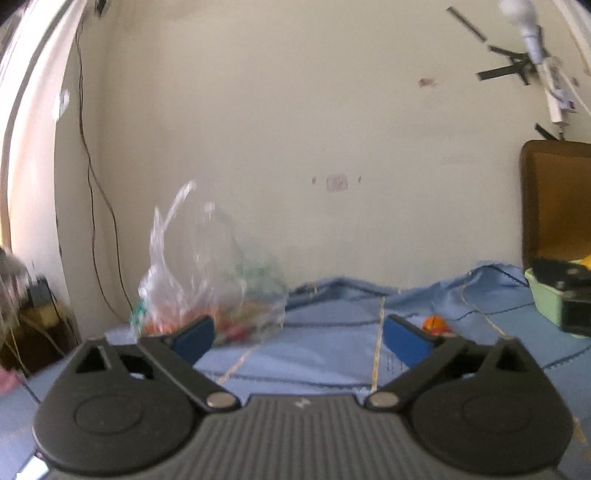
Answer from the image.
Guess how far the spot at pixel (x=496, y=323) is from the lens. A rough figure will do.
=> The spot at pixel (x=496, y=323) sits about 0.27 m away.
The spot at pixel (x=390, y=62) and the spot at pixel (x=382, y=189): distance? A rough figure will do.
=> Straight line: 0.24 m.
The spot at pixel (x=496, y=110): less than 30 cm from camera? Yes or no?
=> No.
